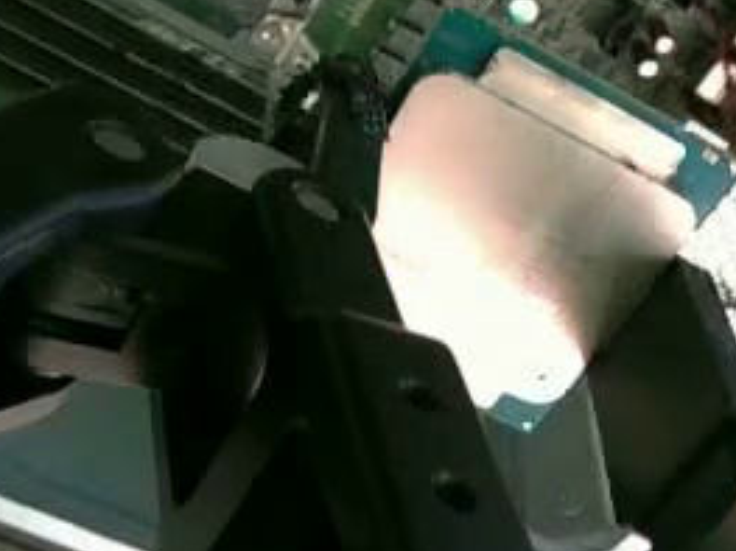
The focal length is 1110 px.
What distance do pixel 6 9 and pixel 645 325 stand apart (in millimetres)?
239

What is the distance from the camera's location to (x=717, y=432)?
0.422ft

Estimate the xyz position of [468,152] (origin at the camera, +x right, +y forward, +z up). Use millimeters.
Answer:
(13, 144, 16)

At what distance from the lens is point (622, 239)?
151 millimetres

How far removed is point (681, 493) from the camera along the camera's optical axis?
131 mm

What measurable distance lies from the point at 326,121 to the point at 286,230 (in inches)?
1.38

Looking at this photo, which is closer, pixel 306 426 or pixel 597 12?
pixel 306 426

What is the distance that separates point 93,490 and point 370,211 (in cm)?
14.6

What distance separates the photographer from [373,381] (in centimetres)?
8.8

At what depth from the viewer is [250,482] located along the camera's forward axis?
0.310ft

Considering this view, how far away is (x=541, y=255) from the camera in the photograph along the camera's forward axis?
0.153 meters

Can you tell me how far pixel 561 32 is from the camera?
32.5cm

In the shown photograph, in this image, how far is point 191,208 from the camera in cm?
11.5

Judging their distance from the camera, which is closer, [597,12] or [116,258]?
[116,258]

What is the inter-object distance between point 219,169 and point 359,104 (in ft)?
0.085

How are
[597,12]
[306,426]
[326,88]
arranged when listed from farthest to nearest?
[597,12] > [326,88] > [306,426]

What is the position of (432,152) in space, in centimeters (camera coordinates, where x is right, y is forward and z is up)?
(0.8, 14.4, 1.6)

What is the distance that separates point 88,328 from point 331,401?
32mm

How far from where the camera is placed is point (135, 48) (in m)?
0.331

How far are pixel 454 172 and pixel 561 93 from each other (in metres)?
0.017

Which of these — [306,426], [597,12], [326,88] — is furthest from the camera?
[597,12]

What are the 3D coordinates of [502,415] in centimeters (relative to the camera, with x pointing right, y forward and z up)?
(2.1, 16.9, -2.1)

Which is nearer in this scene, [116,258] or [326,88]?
[116,258]
